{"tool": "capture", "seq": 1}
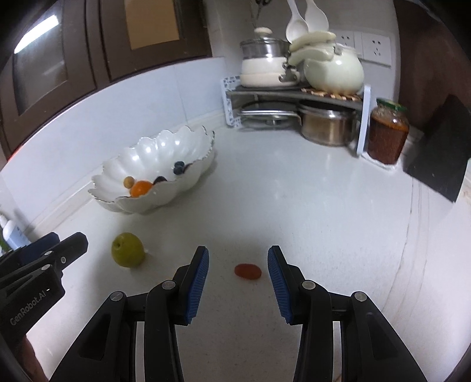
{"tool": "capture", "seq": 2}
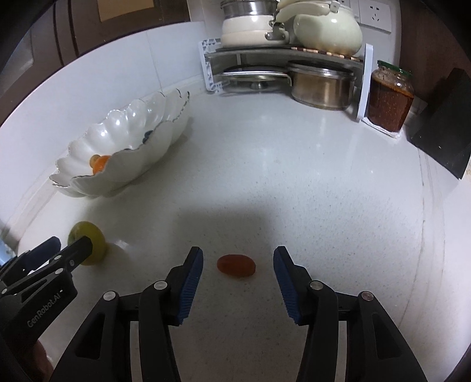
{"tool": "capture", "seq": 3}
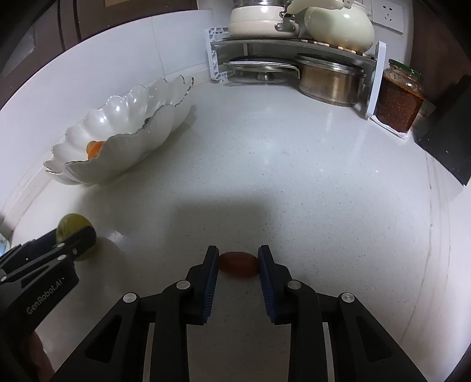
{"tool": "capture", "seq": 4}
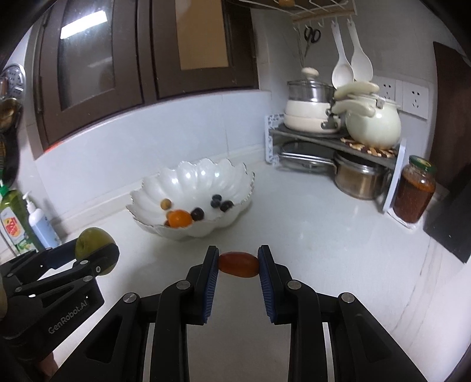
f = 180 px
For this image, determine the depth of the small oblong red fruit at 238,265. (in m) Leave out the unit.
0.111
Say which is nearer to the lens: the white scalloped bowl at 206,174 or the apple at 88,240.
apple
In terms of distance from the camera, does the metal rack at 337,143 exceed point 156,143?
nope
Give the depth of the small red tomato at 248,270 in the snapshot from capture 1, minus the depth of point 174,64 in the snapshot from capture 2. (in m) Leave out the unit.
-0.181
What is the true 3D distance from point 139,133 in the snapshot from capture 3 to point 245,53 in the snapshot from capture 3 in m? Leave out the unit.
0.503
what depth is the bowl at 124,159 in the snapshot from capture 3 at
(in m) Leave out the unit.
0.170
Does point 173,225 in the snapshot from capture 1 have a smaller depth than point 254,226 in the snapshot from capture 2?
nope
